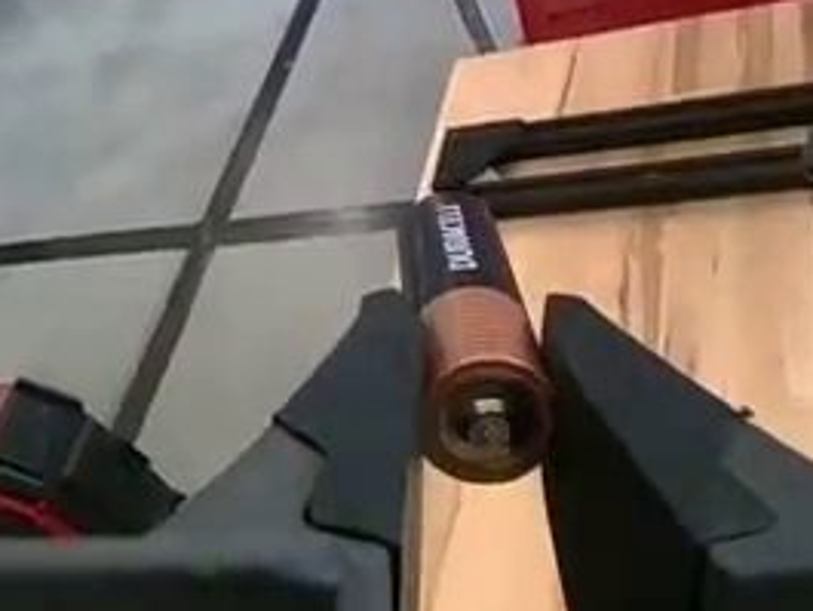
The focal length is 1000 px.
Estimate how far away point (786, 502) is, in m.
0.063
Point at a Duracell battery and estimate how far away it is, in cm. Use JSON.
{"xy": [486, 403], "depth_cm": 9.2}
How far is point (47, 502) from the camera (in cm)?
123.2
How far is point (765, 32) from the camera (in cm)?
71.6
